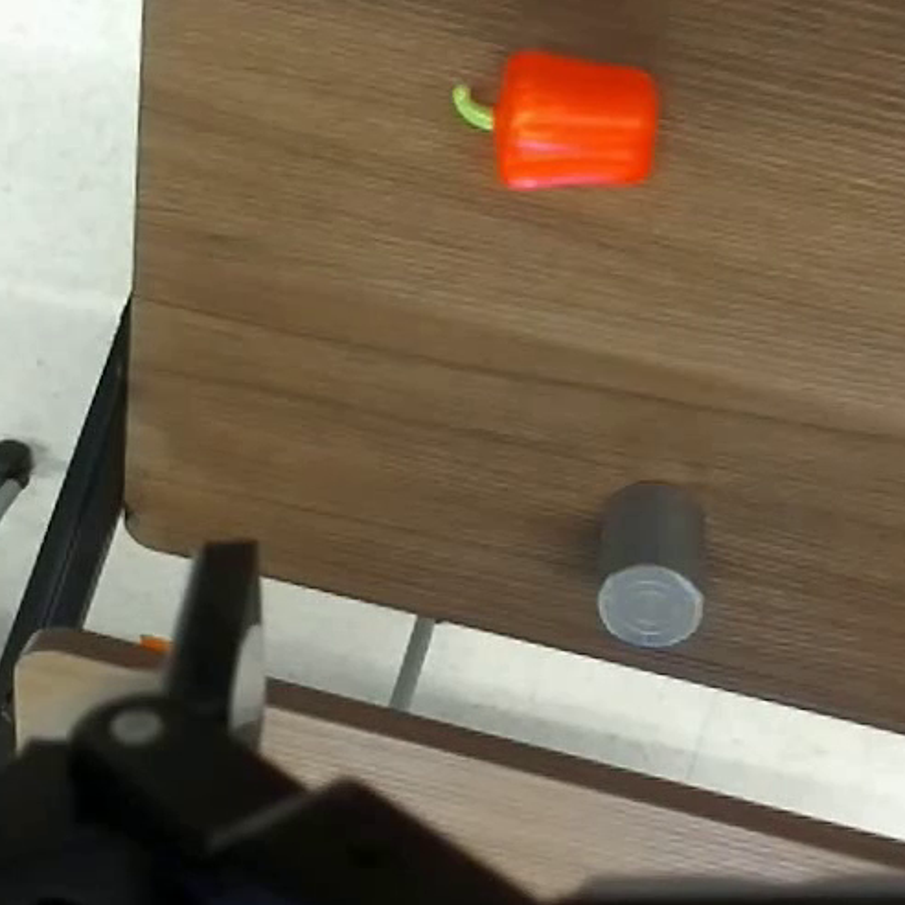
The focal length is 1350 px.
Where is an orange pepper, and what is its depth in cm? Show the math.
Position in the image: (574, 122)
Endpoints: (556, 56), (556, 186)
Span in pixels = 186 − 56 = 130 px
True span ≈ 4.5 cm
Depth = focal length × true span ÷ span in pixels = 1350 × 4.5 ÷ 130 = 46.7 cm
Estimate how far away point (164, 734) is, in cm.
11.3
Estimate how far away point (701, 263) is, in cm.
55.0
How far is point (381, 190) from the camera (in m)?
0.562
